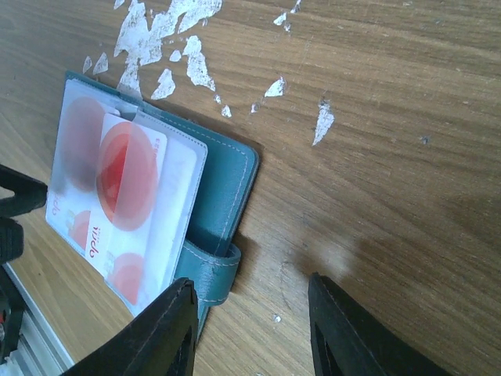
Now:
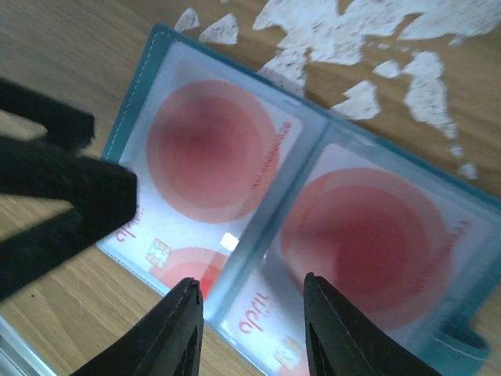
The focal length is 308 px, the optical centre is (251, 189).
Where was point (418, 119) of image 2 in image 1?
[195, 83]
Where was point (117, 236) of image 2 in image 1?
[52, 212]
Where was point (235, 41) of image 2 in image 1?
[107, 68]
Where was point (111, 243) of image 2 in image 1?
[54, 218]
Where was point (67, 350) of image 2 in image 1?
[56, 312]
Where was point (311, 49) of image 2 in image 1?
[140, 58]
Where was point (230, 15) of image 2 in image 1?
[103, 52]
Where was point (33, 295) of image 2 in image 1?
[39, 273]
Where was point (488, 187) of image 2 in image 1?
[240, 120]
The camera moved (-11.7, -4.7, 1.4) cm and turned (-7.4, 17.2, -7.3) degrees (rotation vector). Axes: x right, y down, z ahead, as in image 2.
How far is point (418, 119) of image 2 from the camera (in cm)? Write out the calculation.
Match in image 1: (195, 83)
Lens distortion: small
Without the rotation = (195, 83) rotated by (7.4, -17.2, 7.3) degrees = (104, 8)
Disparity in x = 104 − 418 = -314 px
Pixels from centre = 104 − 251 = -147 px
Depth = (focal length × move right − pixels from centre × move ahead) / disparity = (308 × (-11.7) − (-147) × 1.4) / (-314) = (-3603.6 − (-205.8)) / (-314) = -3397.8 / (-314) = 10.8 cm
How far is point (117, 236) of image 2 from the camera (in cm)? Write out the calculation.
Match in image 1: (52, 212)
Lens distortion: small
Without the rotation = (52, 212) rotated by (7.4, -17.2, 7.3) degrees = (-117, 132)
Disparity in x = -117 − 117 = -234 px
Pixels from centre = -117 − 251 = -368 px
Depth = (focal length × move right − pixels from centre × move ahead) / disparity = (308 × (-11.7) − (-368) × 1.4) / (-234) = (-3603.6 − (-515.2)) / (-234) = -3088.4 / (-234) = 13.2 cm
